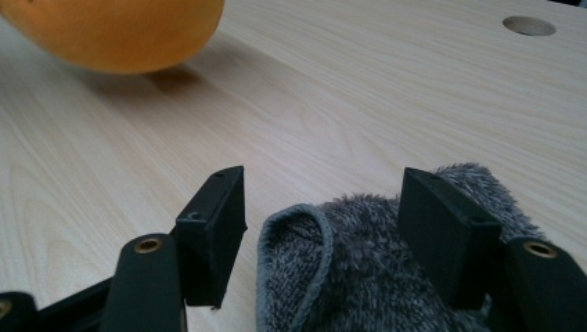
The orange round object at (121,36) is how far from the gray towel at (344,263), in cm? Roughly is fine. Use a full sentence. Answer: Between the gray towel at (344,263) and the orange round object at (121,36), the distance is 21 cm.
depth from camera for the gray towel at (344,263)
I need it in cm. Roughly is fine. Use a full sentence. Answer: The gray towel at (344,263) lies at roughly 12 cm from the camera.
